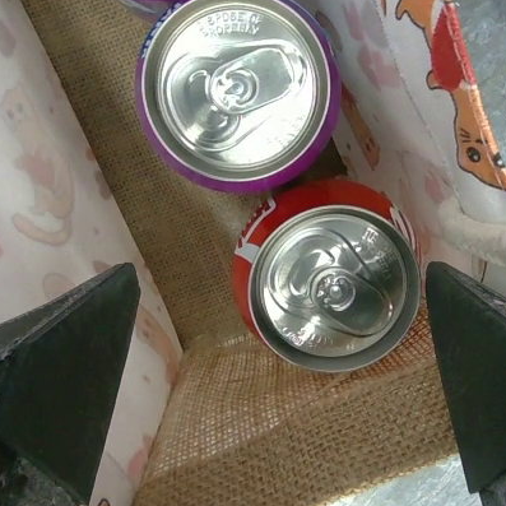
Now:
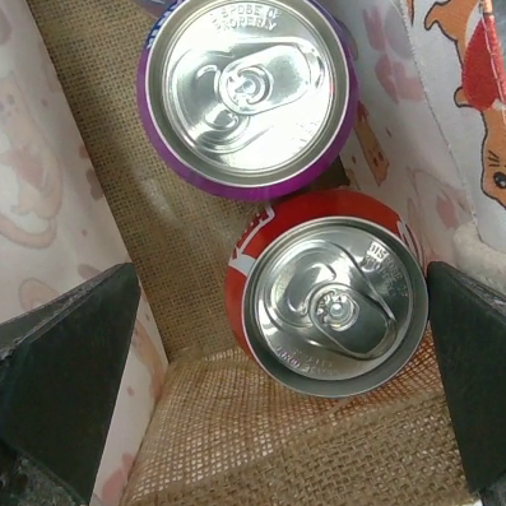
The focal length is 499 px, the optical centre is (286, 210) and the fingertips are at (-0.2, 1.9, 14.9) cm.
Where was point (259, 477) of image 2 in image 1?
[266, 447]
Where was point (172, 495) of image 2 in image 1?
[189, 469]
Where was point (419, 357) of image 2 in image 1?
[415, 329]
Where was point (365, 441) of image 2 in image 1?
[362, 408]
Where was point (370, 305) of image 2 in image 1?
[366, 286]
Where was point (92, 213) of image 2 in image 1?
[102, 212]
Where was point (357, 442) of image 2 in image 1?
[355, 410]
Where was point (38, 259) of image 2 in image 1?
[57, 255]
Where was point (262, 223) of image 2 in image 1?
[265, 214]
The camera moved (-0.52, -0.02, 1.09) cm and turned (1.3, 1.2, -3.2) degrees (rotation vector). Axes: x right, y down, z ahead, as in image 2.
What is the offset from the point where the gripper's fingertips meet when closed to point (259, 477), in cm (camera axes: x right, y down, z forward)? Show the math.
In image 1: (266, 447)
Lens distortion: small
With the camera's turn undone = (266, 447) rotated by (-1.3, -1.2, 3.2) degrees = (242, 460)
Shift in x = 242 - 259 = -17 px
Pixels from centre = 242 - 286 = -44 px
Depth = (focal length * move right - pixels from centre * move ahead) / shift = (499 * (-0.52) - (-44) * 1.09) / (-17) = (-259.48 - (-47.96)) / (-17) = -211.52 / (-17) = 12.4 cm
Right of the camera = (x - centre x) * depth / focal length = (259 - 286) * 12.4 / 499 = -0.7 cm
Down from the camera = (y - centre y) * depth / focal length = (477 - 210) * 12.4 / 499 = 6.6 cm
From the fingertips = (right, down, depth) - fingertips = (-0.7, 6.6, 12.4) - (-0.2, 1.9, 14.9) = (-0.5, 4.7, -2.5) cm
If I closed now, would that point be between the fingertips? no
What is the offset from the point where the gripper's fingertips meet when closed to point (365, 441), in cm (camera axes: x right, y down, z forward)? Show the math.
In image 1: (362, 408)
Lens distortion: small
With the camera's turn undone = (362, 408) rotated by (-1.3, -1.2, 3.2) degrees = (340, 424)
Shift in x = 340 - 365 = -25 px
Pixels from centre = 340 - 286 = 54 px
Depth = (focal length * move right - pixels from centre * move ahead) / shift = (499 * (-0.52) - 54 * 1.09) / (-25) = (-259.48 - 58.86) / (-25) = -318.34 / (-25) = 12.7 cm
Right of the camera = (x - centre x) * depth / focal length = (365 - 286) * 12.7 / 499 = 2.0 cm
Down from the camera = (y - centre y) * depth / focal length = (441 - 210) * 12.7 / 499 = 5.9 cm
From the fingertips = (right, down, depth) - fingertips = (2.0, 5.9, 12.7) - (-0.2, 1.9, 14.9) = (2.2, 4.0, -2.2) cm
If I closed now, would that point be between the fingertips? maybe
